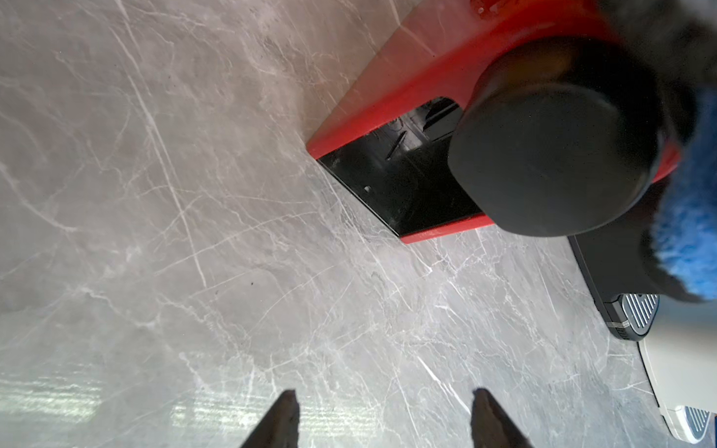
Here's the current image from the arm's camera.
From the camera's viewpoint, the closer of the surface at (579,87) and the surface at (121,267) is the surface at (579,87).
From where the picture was taken, the surface at (629,324) is about 37.7 centimeters away.
The surface at (403,328) is farther from the camera than the surface at (243,277) by 4.7 centimeters.
The distance from the camera to the surface at (465,55) comes out to 11.8 centimeters.
The surface at (403,328) and the surface at (579,87) are 21.1 centimeters apart.
The surface at (121,267) and the surface at (135,116) sit about 7.9 centimeters from each other.
The range from the camera to the surface at (135,116) is 19.7 centimeters.
